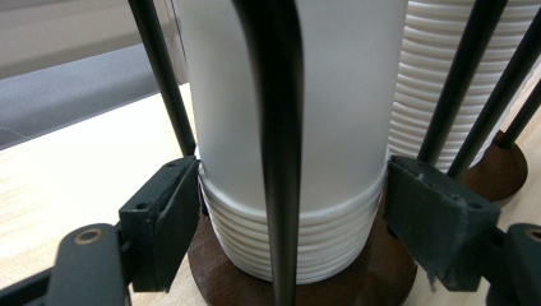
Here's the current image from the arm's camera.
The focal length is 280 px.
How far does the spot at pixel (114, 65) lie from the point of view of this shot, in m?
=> 1.828m
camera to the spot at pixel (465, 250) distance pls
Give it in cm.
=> 6.3cm
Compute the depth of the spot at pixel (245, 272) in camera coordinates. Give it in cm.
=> 11.3cm
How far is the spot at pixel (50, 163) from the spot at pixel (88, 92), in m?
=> 1.640m
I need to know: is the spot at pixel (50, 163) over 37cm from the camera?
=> no
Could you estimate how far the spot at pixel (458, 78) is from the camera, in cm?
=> 7.8cm
